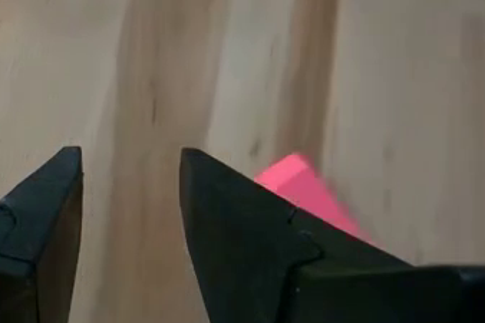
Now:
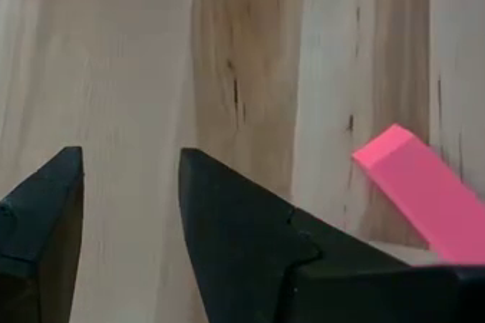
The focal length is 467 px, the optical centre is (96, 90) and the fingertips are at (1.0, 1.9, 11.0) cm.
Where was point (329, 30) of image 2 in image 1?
[246, 61]
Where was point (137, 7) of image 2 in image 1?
[69, 13]
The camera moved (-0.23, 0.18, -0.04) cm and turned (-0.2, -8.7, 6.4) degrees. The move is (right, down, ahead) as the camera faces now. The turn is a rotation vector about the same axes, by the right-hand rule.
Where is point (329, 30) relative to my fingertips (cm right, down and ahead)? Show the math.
Match in image 1: (246, 61)
Lens distortion: small
With the camera's turn undone = (246, 61) rotated by (0.2, 8.7, -6.4) degrees = (324, 36)
Parallax in y = 36 - 30 = 6 px, too small to triangulate
Depth by eye ≈ 18.3 cm
Right of the camera = (x - centre x) · depth / focal length = (329 - 96) · 18.3 / 467 = 9.1 cm
Down from the camera = (y - centre y) · depth / focal length = (30 - 90) · 18.3 / 467 = -2.4 cm
From the fingertips = (right, down, depth) - fingertips = (9.1, -2.4, 18.3) - (1.0, 1.9, 11.0) = (8.1, -4.3, 7.3) cm
Between the fingers? no
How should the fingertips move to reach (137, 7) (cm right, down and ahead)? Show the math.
Match in image 1: (69, 13)
Lens distortion: small
With the camera's turn undone = (69, 13) rotated by (0.2, 8.7, -6.4) degrees = (131, 11)
Parallax in x = 131 - 137 = -6 px, too small to triangulate
Depth by eye ≈ 20.9 cm
Right of the camera = (x - centre x) · depth / focal length = (137 - 96) · 20.9 / 467 = 1.8 cm
Down from the camera = (y - centre y) · depth / focal length = (7 - 90) · 20.9 / 467 = -3.7 cm
From the fingertips = (right, down, depth) - fingertips = (1.8, -3.7, 20.9) - (1.0, 1.9, 11.0) = (0.8, -5.6, 9.9) cm
Between the fingers? no
